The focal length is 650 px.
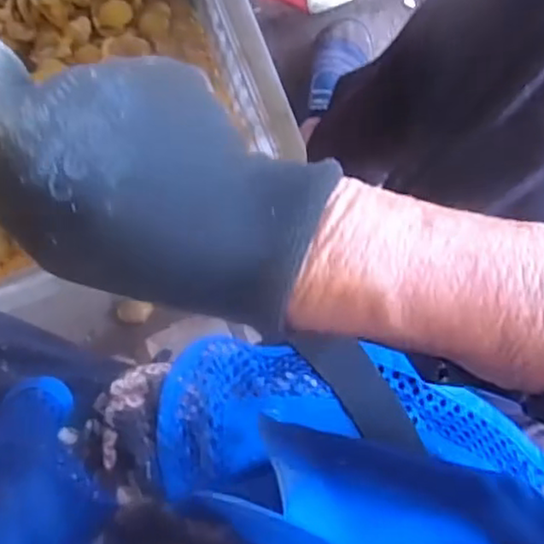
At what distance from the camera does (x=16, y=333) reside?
40.1 cm

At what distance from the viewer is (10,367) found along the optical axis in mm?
391

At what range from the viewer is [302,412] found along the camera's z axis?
0.339m

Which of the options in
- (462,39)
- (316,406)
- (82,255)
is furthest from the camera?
(462,39)

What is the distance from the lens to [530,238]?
22.4 centimetres

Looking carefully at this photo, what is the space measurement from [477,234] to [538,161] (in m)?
0.159

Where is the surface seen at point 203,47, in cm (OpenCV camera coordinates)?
(-6.9, -22.9, 64.0)

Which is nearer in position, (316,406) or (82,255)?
(82,255)

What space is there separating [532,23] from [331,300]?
0.239m

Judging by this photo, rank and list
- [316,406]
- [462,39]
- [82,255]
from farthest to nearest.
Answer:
[462,39] > [316,406] > [82,255]

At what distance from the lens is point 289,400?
34.6 centimetres

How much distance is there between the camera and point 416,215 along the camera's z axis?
0.222 meters

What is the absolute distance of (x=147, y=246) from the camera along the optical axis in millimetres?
202

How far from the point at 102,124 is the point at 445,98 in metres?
0.263

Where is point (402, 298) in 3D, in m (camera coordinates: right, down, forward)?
(0.041, 0.007, 0.210)

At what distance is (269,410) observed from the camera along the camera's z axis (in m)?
0.340

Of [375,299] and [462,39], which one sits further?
[462,39]

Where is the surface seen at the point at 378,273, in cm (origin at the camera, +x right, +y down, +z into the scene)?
(3.4, 0.0, 20.9)

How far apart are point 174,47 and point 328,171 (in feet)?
1.588

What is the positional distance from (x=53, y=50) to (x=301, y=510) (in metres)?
0.561

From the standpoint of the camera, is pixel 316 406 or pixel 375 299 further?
pixel 316 406

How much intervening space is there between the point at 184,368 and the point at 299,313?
0.154 metres

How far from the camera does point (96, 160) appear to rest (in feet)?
0.635
